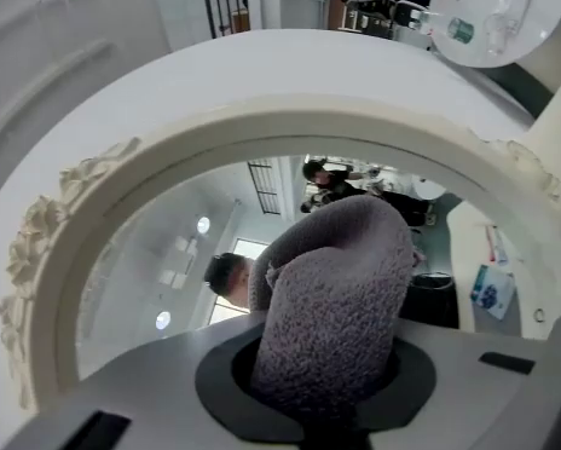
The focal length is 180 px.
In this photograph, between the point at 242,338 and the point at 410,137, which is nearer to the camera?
the point at 242,338

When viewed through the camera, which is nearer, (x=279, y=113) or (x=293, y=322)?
(x=293, y=322)

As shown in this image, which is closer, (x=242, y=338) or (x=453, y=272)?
(x=242, y=338)

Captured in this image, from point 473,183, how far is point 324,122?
0.641 feet

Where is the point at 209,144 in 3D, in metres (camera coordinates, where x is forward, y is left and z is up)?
(0.184, 0.077, 0.085)

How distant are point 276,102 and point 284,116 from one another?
2.3 centimetres

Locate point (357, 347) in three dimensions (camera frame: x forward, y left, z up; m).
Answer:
(0.060, -0.028, -0.049)

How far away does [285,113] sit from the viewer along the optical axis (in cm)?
16.9

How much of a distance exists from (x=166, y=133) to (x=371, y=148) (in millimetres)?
227

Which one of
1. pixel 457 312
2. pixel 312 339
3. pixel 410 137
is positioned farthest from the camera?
pixel 457 312

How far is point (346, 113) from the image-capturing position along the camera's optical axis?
0.160 meters

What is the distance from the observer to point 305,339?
0.063m

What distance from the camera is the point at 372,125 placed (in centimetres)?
16.2

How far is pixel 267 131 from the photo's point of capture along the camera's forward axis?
184 millimetres

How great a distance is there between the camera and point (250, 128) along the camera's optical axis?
0.180m

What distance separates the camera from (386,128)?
0.160 m

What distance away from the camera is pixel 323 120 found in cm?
17.1

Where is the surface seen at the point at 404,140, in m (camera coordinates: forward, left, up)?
(0.161, -0.135, 0.094)

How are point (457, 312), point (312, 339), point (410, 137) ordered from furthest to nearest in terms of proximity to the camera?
point (457, 312), point (410, 137), point (312, 339)

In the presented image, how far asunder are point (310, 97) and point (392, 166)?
0.424ft

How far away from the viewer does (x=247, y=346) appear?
0.226 feet

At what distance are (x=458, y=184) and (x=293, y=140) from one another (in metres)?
0.212

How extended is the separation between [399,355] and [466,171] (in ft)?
0.723
